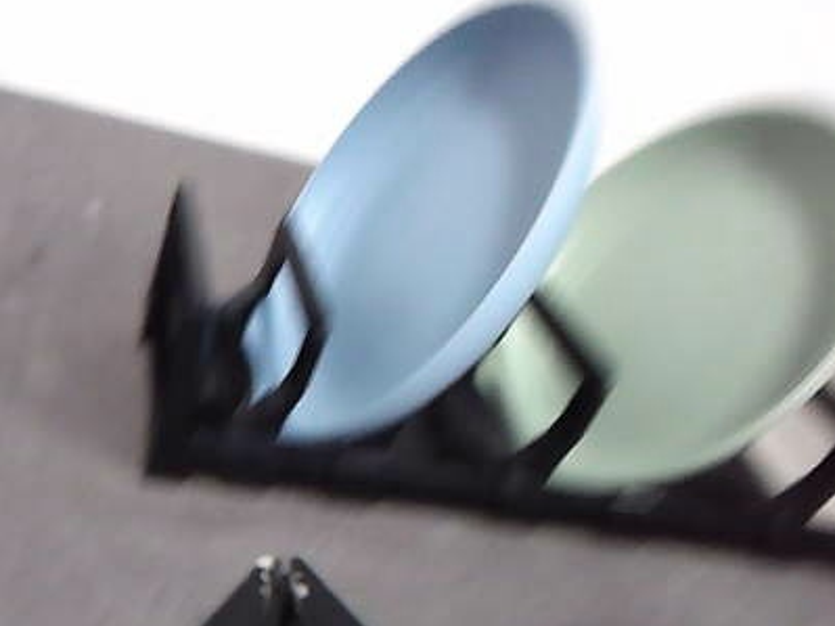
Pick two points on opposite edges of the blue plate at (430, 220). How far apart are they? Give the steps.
True span ≈ 18.8 cm
Opposite edges: (284, 421), (574, 26)
Apparent span = sqrt((574 - 284)^2 + (421 - 26)^2) = 490 px
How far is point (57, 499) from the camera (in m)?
0.348
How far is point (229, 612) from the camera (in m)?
0.112
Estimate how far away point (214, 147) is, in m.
0.724
